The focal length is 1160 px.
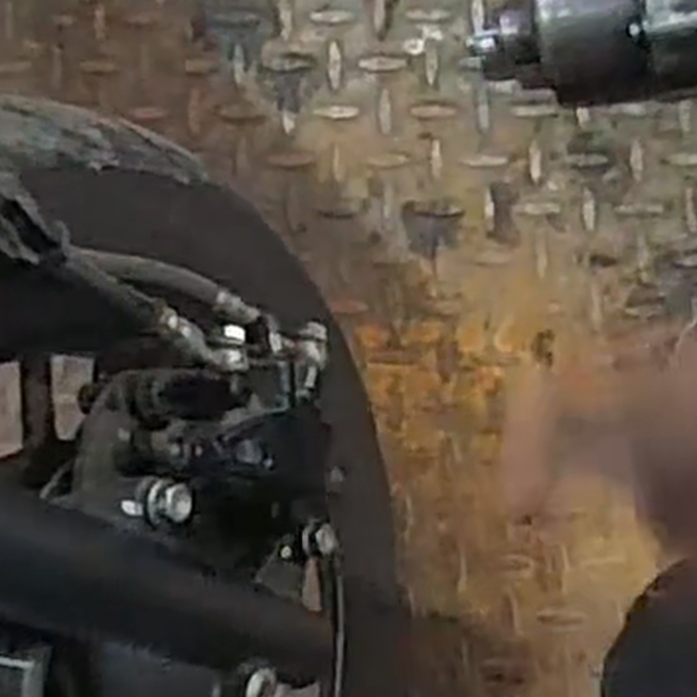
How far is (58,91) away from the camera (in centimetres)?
74.7

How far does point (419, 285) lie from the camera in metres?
0.704

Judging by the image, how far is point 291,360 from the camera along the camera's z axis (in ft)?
1.541

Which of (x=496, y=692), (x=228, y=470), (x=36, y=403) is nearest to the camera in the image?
(x=228, y=470)

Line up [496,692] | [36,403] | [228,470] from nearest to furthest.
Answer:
1. [228,470]
2. [36,403]
3. [496,692]

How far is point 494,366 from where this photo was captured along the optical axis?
0.694 m

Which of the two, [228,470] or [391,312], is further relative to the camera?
[391,312]

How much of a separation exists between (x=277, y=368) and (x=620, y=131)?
1.059 ft

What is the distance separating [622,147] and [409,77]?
0.138 metres

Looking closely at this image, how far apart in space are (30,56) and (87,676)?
45.1 cm

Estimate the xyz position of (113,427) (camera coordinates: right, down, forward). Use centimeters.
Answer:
(-8.3, 2.8, 43.1)

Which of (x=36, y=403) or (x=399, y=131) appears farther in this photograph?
(x=399, y=131)

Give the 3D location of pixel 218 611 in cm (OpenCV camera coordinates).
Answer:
(-4.8, 9.9, 45.3)

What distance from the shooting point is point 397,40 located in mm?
714

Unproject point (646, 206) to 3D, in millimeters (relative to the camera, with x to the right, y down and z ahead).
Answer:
(178, -85, 677)

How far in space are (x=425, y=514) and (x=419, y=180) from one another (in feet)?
0.661

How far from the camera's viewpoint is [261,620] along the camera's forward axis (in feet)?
1.557

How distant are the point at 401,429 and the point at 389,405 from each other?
16 mm

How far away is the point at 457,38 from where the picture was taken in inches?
27.82

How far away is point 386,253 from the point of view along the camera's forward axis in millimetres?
709

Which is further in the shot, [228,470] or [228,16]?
[228,16]

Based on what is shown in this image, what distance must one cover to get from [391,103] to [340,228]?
0.272ft

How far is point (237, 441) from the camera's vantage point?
17.28 inches
